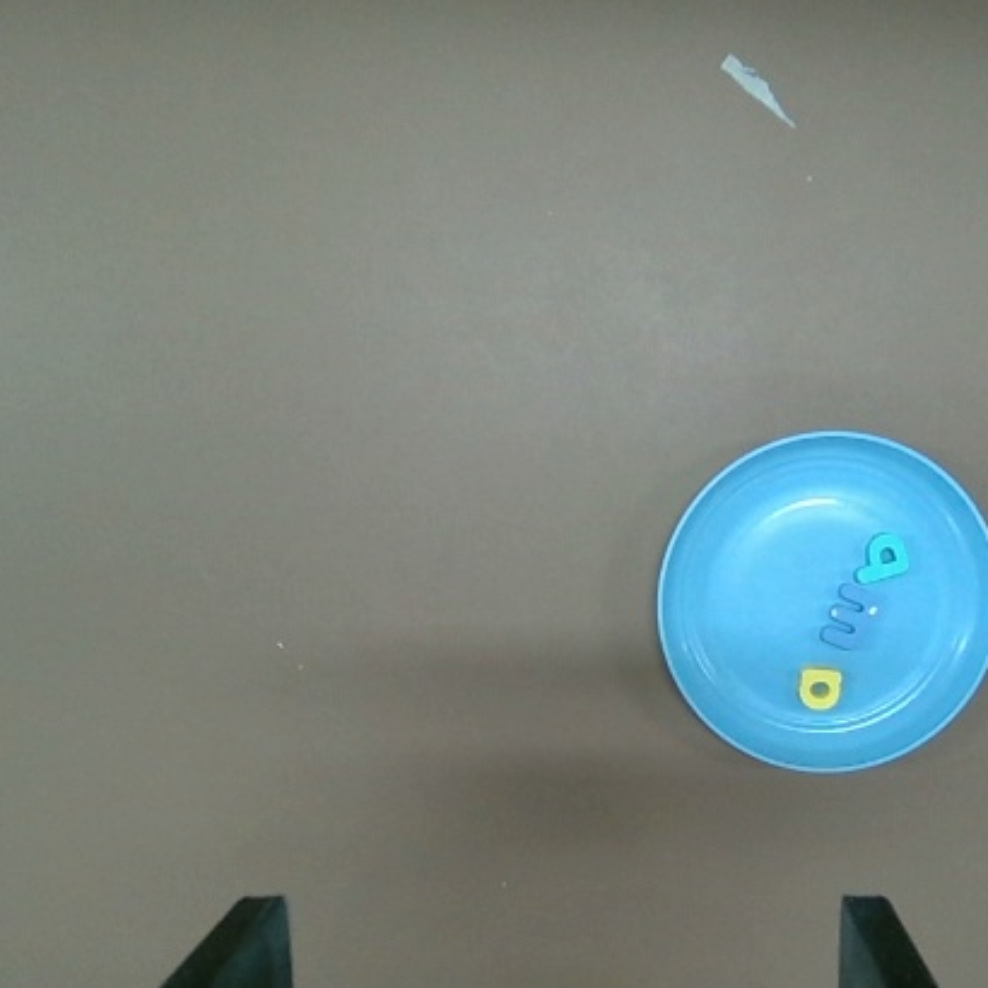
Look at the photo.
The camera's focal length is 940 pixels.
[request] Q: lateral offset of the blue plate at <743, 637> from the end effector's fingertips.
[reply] Right by 0.078 m.
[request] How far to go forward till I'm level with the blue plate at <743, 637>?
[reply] 0.389 m.
